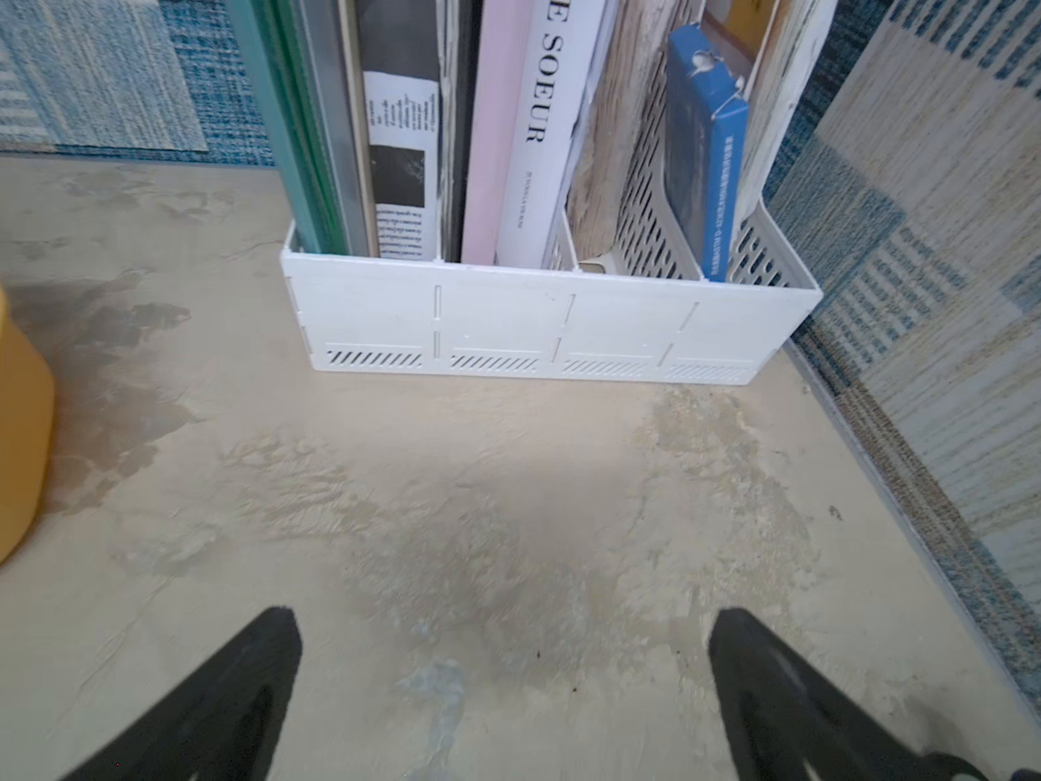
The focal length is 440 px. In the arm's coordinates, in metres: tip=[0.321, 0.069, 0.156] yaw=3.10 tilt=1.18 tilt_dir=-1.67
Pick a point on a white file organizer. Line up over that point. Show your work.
White file organizer: at (549, 324)
Going straight down, the gripper lands at: (463, 721)
Gap right in the picture ≈ 0.038 m
Gap up in the picture ≈ 0.191 m
Picture right, in the arm's axes = (cos(yaw), sin(yaw)) = (cos(3.10), sin(3.10)) = (-0.999, 0.042)
Picture up, in the arm's axes = (-sin(yaw), cos(yaw)) = (-0.042, -0.999)
Move = gap right · picture right + gap up · picture up = 0.038 · (-0.999, 0.042) + 0.191 · (-0.042, -0.999) = (-0.046, -0.189) m
Goal = tip + move = (0.321, 0.069) + (-0.046, -0.189) = (0.275, -0.120) m
Length of the move = √((-0.046)² + (-0.189)²) = 0.195 m
Lined up to begin with (within 0.02 m)? 0.195 ≥ 0.02, so no
